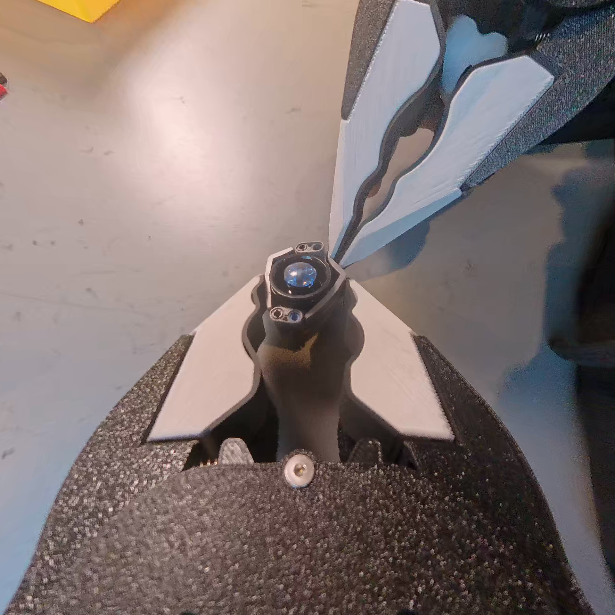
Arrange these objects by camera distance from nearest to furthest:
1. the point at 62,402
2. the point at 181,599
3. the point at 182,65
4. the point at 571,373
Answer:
the point at 181,599
the point at 62,402
the point at 571,373
the point at 182,65

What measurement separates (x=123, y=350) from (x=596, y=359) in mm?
255

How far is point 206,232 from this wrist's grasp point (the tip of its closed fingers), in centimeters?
7.5

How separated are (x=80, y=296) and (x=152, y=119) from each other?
136mm

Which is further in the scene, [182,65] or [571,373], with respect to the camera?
[182,65]

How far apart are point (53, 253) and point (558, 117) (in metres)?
0.250

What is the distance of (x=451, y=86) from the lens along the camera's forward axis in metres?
0.114

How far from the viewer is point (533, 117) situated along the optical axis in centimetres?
9.1

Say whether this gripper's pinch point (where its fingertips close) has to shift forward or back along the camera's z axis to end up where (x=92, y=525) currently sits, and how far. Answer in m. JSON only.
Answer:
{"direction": "back", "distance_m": 0.105}

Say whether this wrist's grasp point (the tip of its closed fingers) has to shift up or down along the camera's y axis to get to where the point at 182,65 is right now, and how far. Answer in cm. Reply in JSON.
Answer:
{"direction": "up", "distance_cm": 17.6}

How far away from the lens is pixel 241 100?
198 millimetres

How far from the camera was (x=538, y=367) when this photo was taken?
0.513ft

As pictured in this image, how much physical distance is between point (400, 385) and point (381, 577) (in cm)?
4.3

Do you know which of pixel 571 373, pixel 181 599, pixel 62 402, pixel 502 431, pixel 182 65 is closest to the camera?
pixel 181 599

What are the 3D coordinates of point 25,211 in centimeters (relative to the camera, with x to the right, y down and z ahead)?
(-17.6, -6.0, 16.1)

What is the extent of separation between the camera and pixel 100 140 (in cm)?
17.9

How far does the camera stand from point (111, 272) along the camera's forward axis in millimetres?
154

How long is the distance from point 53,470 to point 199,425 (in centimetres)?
12.5

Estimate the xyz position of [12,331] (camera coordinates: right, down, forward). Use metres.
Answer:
(-0.161, 0.013, 0.141)

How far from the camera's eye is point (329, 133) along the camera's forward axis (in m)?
0.195

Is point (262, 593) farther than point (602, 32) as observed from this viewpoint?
No

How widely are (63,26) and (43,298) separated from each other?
0.752 feet

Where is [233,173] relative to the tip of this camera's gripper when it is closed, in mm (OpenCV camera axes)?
(-52, -79, 27)

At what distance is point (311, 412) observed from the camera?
0.463 feet

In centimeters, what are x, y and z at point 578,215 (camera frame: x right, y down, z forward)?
(19.8, -6.7, 18.9)

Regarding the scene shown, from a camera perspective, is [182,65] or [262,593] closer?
[262,593]

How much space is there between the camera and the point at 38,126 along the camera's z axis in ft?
0.584
